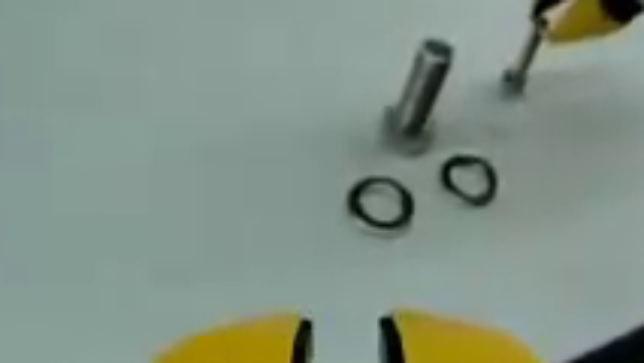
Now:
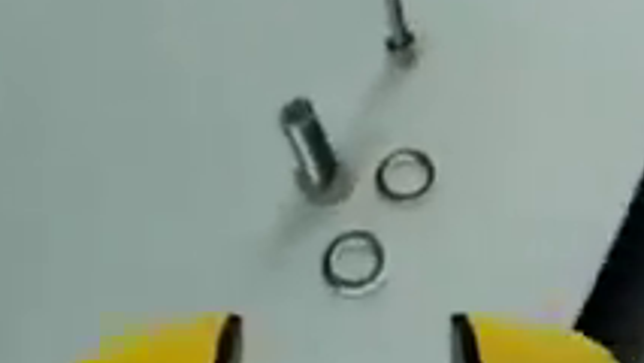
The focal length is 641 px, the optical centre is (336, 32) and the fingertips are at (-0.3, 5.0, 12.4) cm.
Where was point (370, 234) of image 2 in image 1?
[410, 195]
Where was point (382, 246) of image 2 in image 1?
[414, 211]
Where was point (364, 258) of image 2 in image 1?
[392, 207]
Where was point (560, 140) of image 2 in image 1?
[608, 245]
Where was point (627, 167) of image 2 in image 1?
out of view
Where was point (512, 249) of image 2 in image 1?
[525, 287]
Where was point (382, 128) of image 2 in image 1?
[470, 127]
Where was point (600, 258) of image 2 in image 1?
[594, 344]
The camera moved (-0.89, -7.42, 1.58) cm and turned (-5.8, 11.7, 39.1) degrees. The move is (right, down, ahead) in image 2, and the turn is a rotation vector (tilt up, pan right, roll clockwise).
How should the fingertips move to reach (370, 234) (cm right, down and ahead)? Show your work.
In image 1: (410, 195)
Lens distortion: small
Without the rotation = (410, 195) rotated by (5.8, -11.7, -39.1) degrees = (351, 92)
Parallax in y = 92 − 234 = -142 px
Pixels from centre = 92 − 32 = 60 px
Depth = (focal length × move down − pixels from centre × move ahead) / parallax = (641 × (-7.42) − 60 × 1.58) / (-142) = (-4756.22 − 94.8) / (-142) = -4851.02 / (-142) = 34.2 cm
Right of the camera ≈ 1.9 cm
Down from the camera ≈ 11.2 cm
From the fingertips = (right, down, depth) − fingertips = (1.9, 11.2, 34.2) − (-0.3, 5.0, 12.4) = (2.2, 6.2, 21.8) cm
Between the fingers? no
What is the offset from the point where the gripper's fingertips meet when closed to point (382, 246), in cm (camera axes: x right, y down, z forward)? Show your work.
In image 1: (414, 211)
Lens distortion: small
Without the rotation = (414, 211) rotated by (5.8, -11.7, -39.1) degrees = (363, 101)
Parallax in y = 101 − 246 = -145 px
Pixels from centre = 101 − 32 = 69 px
Depth = (focal length × move down − pixels from centre × move ahead) / parallax = (641 × (-7.42) − 69 × 1.58) / (-145) = (-4756.22 − 109.02) / (-145) = -4865.24 / (-145) = 33.6 cm
Right of the camera ≈ 2.5 cm
Down from the camera ≈ 11.7 cm
From the fingertips = (right, down, depth) − fingertips = (2.5, 11.7, 33.6) − (-0.3, 5.0, 12.4) = (2.8, 6.7, 21.2) cm
Between the fingers? no
